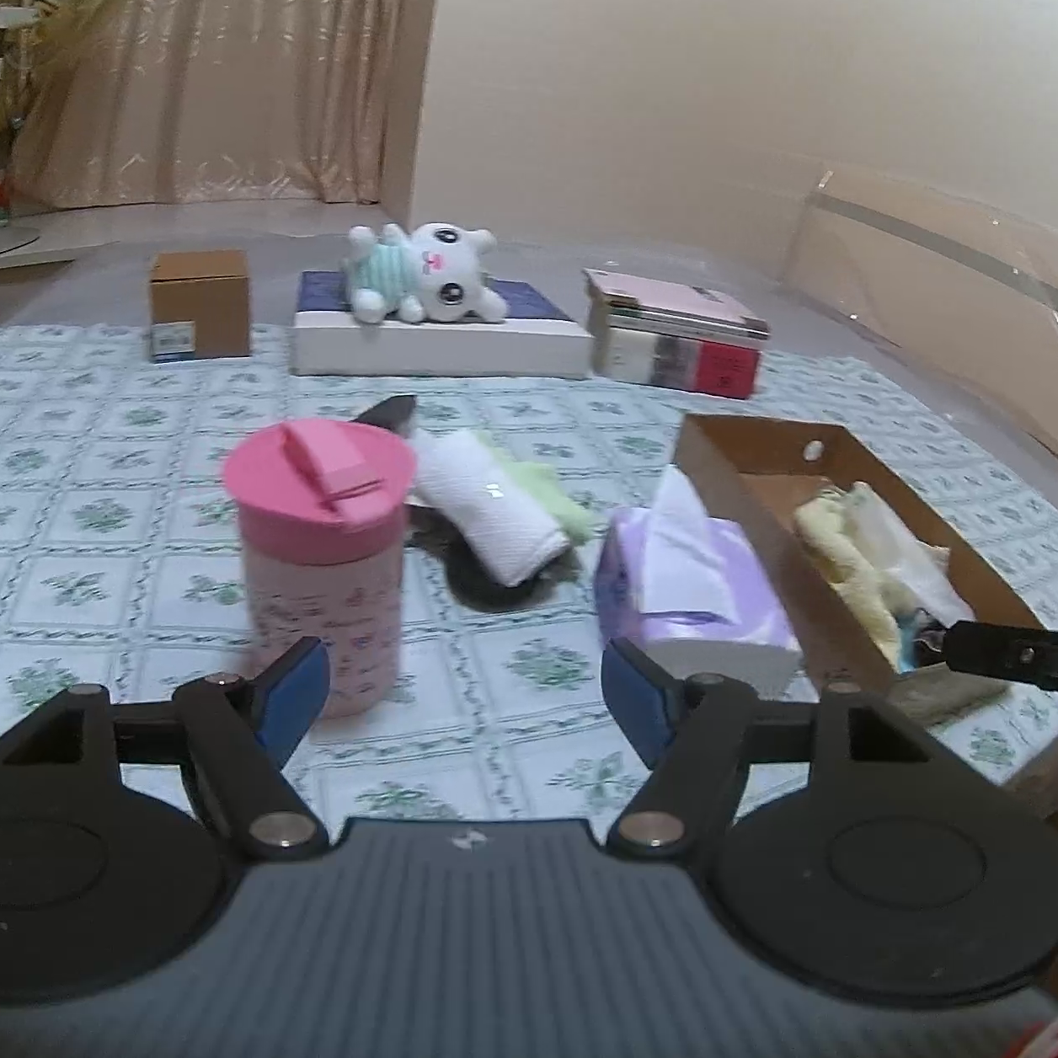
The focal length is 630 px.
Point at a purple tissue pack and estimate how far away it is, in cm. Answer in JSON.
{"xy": [753, 649], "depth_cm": 30.6}
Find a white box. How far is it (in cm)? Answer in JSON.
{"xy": [533, 344], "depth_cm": 72.9}
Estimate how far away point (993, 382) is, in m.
1.076
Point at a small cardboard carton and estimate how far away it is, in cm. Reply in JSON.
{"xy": [200, 291], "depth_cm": 65.5}
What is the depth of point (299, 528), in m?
0.256
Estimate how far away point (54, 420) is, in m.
0.528
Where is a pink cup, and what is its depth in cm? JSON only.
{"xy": [317, 489], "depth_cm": 26.6}
